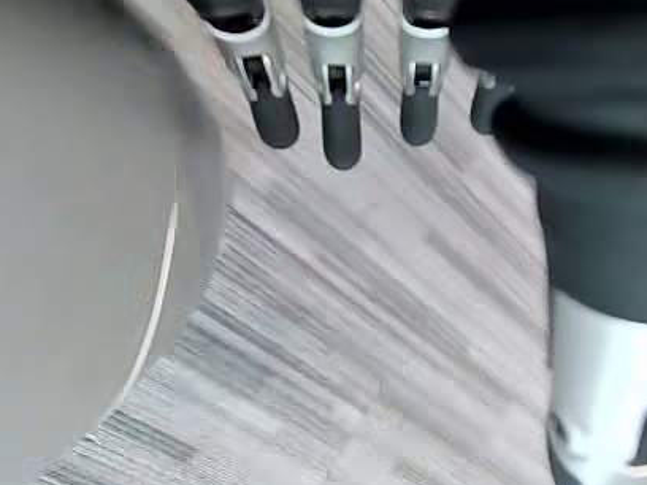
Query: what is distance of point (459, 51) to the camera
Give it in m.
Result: 0.062 meters.
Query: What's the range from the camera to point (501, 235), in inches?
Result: 31.6 inches.
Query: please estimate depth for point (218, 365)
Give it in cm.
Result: 62.6 centimeters.
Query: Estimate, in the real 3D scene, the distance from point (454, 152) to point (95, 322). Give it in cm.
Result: 69.1 centimeters.
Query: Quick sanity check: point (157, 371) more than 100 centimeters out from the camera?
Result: No.
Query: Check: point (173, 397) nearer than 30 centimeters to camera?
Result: No.
